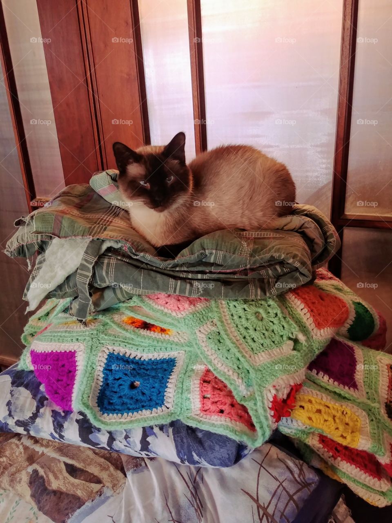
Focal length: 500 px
Query: distance the magenta crochet square @ x=56, y=375 and the blue crochet square @ x=133, y=383
Result: 0.116 m
Query: distance the yellow crochet square @ x=328, y=419 and the pink crochet square @ x=221, y=401
Result: 0.138 m
Query: I need the width of the blue crochet square @ x=133, y=383.
Result: 0.083 m
Query: Can you tell how far the blue crochet square @ x=133, y=383 is from the camera?
Result: 0.704 m
